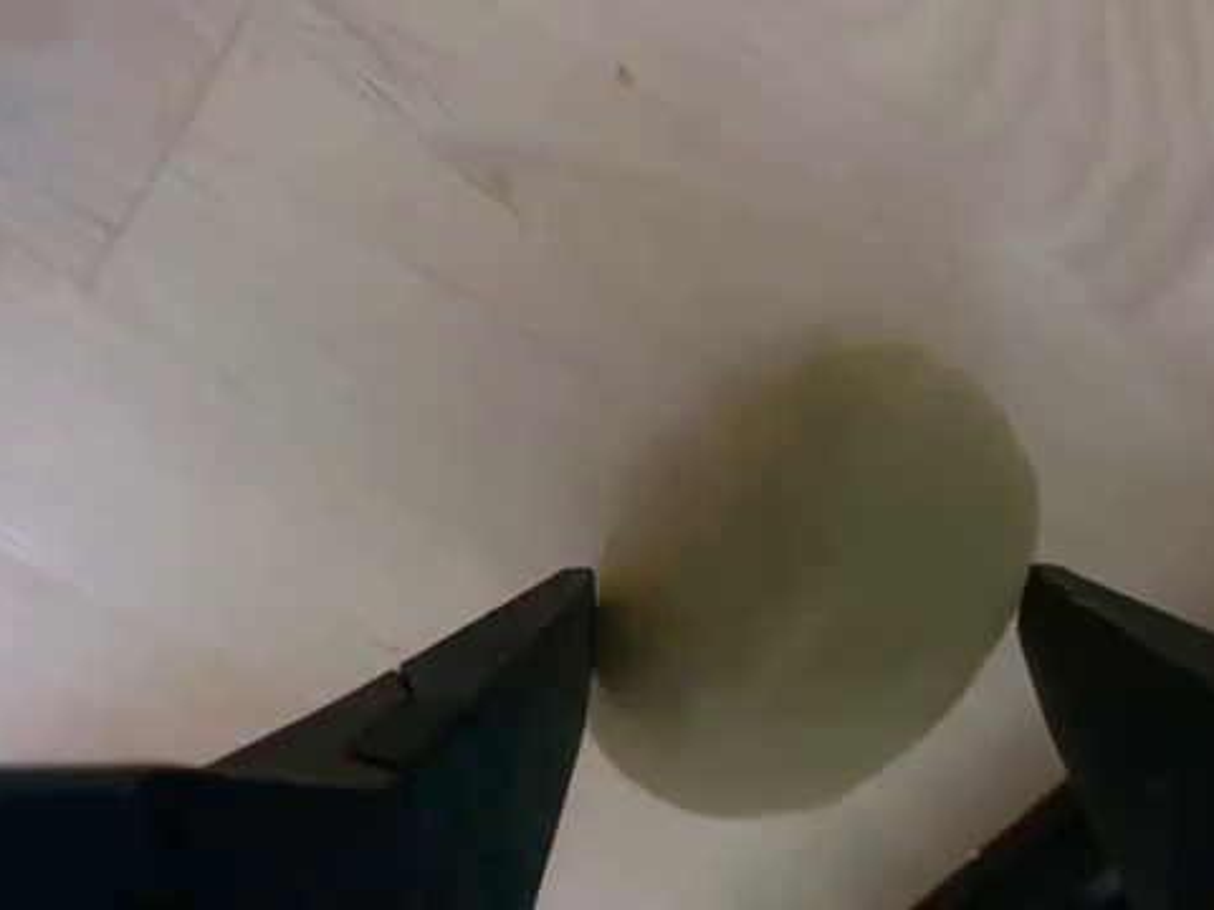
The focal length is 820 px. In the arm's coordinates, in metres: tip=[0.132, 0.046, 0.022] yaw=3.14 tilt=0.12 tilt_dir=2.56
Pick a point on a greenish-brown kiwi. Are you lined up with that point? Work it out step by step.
Greenish-brown kiwi: pixel (825, 582)
Where the gripper would land: (805, 597)
Offset right in the image ≈ 0.004 m
Offset up in the image ≈ 0.001 m
Image right, in the arm's axes = (cos(yaw), sin(yaw)) = (cos(3.14), sin(3.14)) = (-1.000, 0.002)
Image up, in the arm's axes = (-sin(yaw), cos(yaw)) = (-0.002, -1.000)
Move = offset right × image right + offset up × image up = 0.004 × (-1.000, 0.002) + 0.001 × (-0.002, -1.000) = (-0.004, -0.001) m
Target = tip + move = (0.132, 0.046) + (-0.004, -0.001) = (0.128, 0.045) m
Distance to move = √((-0.004)² + (-0.001)²) = 0.004 m
Lined up (within 0.02 m)? 0.004 < 0.02, so yes
